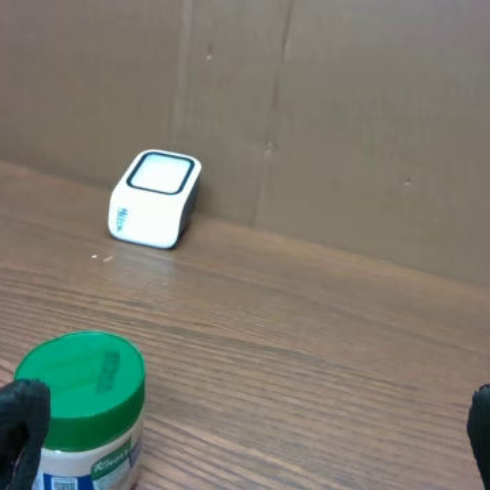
1. What's the forward offset of the jar near (90, 368) from the fingertips along the tool axis? (in cm) Number only.
11.5
2. how far left or right do the fingers have to go to be in line with the jar near (90, 368)
(in cm) Number only. Use signs: + is right.
-9.2
